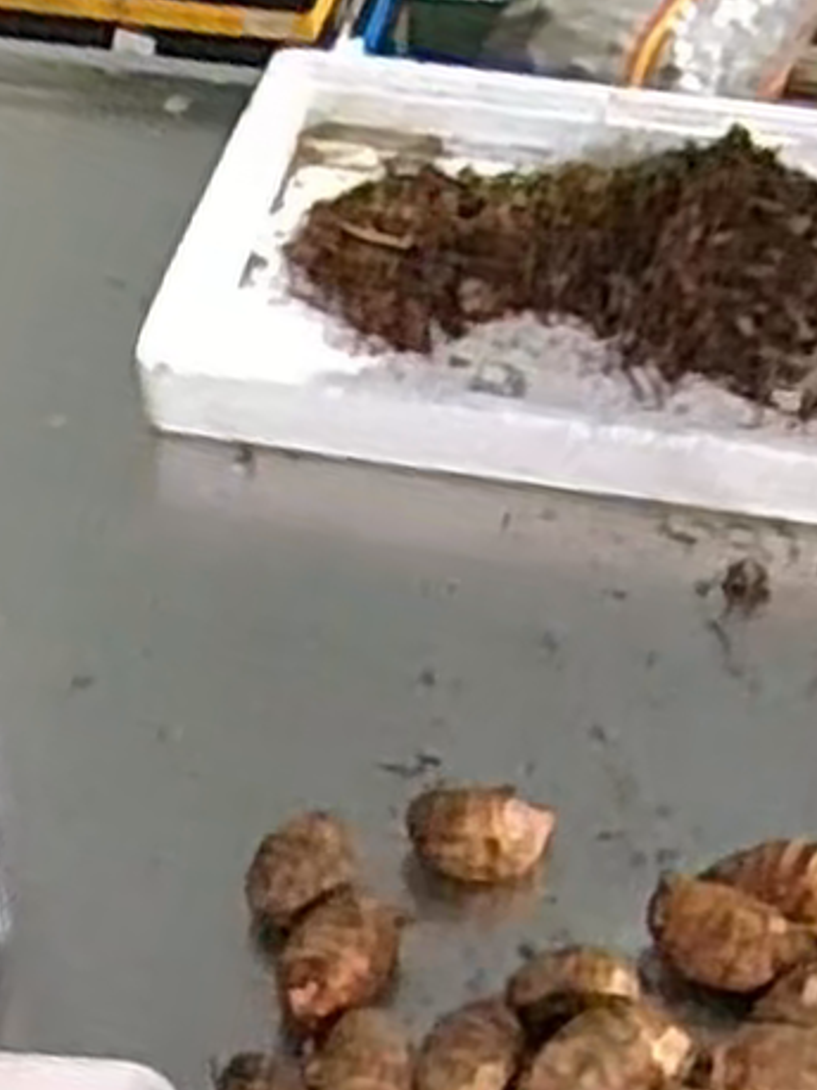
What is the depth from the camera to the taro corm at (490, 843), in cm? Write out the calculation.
Edge pixels: (405, 827), (555, 827)
True size across the line of sight ≈ 6.0 cm
Apparent size = 555 − 405 = 150 px
Focal length ≈ 1870 px
Depth = focal length × true size / apparent size = 1870 × 6.0 / 150 = 74.8 cm
